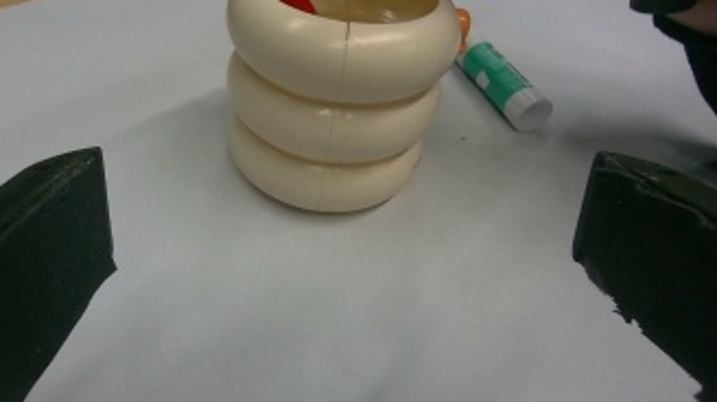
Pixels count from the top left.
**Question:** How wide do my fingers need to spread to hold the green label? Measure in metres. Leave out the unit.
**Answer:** 0.023

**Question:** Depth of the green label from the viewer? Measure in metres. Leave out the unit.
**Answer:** 0.313

